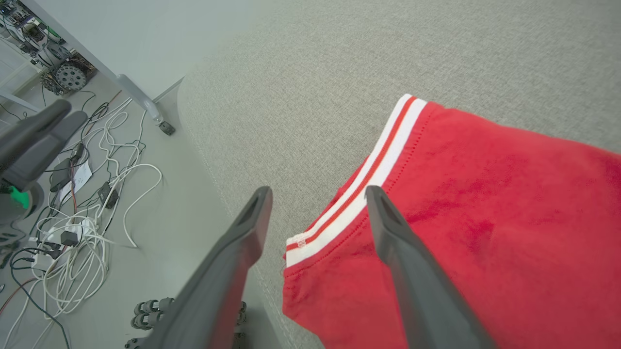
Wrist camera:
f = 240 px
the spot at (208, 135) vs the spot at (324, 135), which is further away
In terms of distance to the camera, between the spot at (208, 135) and the spot at (324, 135) the larger belongs to the spot at (208, 135).

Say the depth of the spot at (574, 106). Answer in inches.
Along the camera's viewing axis, the spot at (574, 106) is 5.4 in out.

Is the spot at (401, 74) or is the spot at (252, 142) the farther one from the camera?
Looking at the spot at (401, 74) and the spot at (252, 142), the one further back is the spot at (252, 142).

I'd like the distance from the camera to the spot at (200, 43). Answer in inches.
The spot at (200, 43) sits 39.9 in from the camera.

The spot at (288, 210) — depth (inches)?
From where the picture was taken, the spot at (288, 210) is about 7.9 in away.

